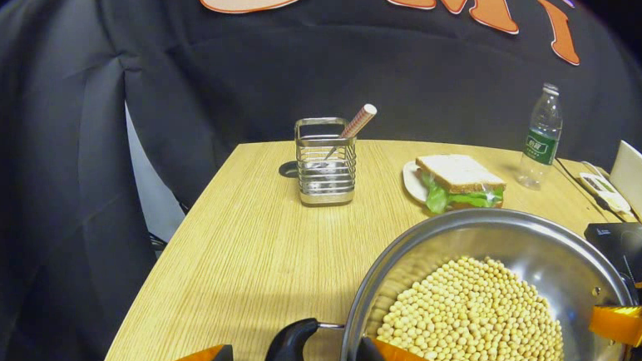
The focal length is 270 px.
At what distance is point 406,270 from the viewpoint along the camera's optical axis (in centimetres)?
17.4

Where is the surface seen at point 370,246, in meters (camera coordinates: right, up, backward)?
(0.049, -0.070, -0.243)

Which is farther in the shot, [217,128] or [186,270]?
[217,128]

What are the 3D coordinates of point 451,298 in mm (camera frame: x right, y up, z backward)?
(105, -97, -168)

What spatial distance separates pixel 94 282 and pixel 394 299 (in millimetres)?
563

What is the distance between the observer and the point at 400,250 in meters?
0.160

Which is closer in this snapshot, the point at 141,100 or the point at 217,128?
the point at 141,100

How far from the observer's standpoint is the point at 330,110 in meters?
0.587

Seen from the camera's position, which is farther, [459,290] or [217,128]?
[217,128]

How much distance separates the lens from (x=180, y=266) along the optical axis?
209 mm

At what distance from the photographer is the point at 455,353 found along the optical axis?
4.89 inches

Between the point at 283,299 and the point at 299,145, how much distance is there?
0.179 meters

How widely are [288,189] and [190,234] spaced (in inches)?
5.55

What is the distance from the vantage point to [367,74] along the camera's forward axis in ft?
1.736

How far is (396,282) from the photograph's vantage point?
0.169 m

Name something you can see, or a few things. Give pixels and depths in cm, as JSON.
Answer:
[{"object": "wooden table", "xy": [247, 252], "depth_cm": 23.1}, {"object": "steel pot", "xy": [471, 220], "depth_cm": 18.8}]

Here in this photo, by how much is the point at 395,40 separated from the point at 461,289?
53.1 cm

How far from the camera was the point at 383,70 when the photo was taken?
0.520 metres
